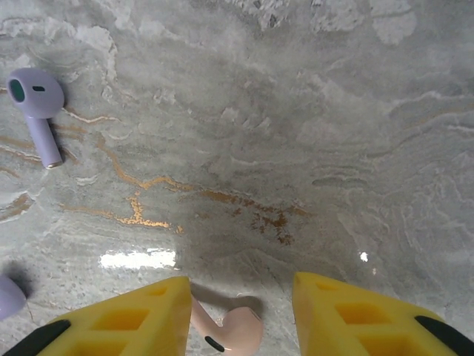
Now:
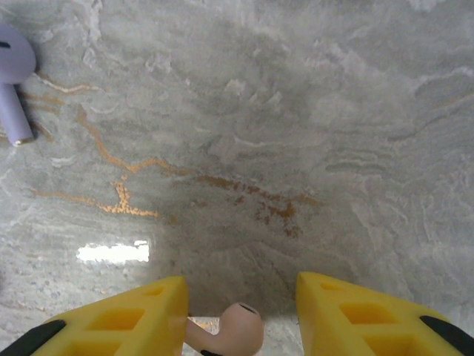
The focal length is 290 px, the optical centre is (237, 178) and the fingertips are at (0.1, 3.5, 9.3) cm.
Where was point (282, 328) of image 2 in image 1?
[280, 327]
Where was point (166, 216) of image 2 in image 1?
[174, 226]
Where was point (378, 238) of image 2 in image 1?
[364, 245]
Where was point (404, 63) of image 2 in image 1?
[377, 89]
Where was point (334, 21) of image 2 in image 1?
[314, 55]
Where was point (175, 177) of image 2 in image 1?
[180, 193]
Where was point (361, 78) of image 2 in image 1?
[340, 104]
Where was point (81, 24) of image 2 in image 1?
[100, 66]
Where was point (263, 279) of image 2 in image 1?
[260, 282]
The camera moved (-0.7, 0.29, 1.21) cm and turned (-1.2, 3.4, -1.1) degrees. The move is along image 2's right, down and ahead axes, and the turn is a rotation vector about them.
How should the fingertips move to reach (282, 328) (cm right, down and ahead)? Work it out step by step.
Same point in image 1: (280, 327)
Lens distortion: small
Without the rotation = (280, 327) rotated by (1.2, -3.4, 1.1) degrees = (259, 319)
Shift in x = 259 - 282 = -23 px
Pixels from centre = 259 - 237 = 22 px
Depth = (focal length · move right - pixels from centre · move ahead) / shift = (290 · (-0.7) - 22 · 1.21) / (-23) = (-203 - 26.62) / (-23) = -229.62 / (-23) = 10.0 cm
Right of the camera = (x - centre x) · depth / focal length = (282 - 237) · 10.0 / 290 = 1.6 cm
Down from the camera = (y - centre y) · depth / focal length = (328 - 178) · 10.0 / 290 = 5.2 cm
From the fingertips = (right, down, depth) - fingertips = (1.6, 5.2, 10.0) - (0.1, 3.5, 9.3) = (1.5, 1.7, 0.7) cm
Would the fingertips close on that exact spot? no
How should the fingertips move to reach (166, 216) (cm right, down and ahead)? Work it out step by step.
Same point in image 1: (174, 226)
Lens distortion: small
Without the rotation = (174, 226) rotated by (1.2, -3.4, 1.1) degrees = (155, 219)
Shift in x = 155 - 166 = -11 px
Pixels from centre = 155 - 237 = -82 px
Depth = (focal length · move right - pixels from centre · move ahead) / shift = (290 · (-0.7) - (-82) · 1.21) / (-11) = (-203 - (-99.22)) / (-11) = -103.78 / (-11) = 9.4 cm
Right of the camera = (x - centre x) · depth / focal length = (166 - 237) · 9.4 / 290 = -2.3 cm
Down from the camera = (y - centre y) · depth / focal length = (216 - 178) · 9.4 / 290 = 1.2 cm
From the fingertips = (right, down, depth) - fingertips = (-2.3, 1.2, 9.4) - (0.1, 3.5, 9.3) = (-2.4, -2.3, 0.1) cm
Would the fingertips close on that exact spot? no
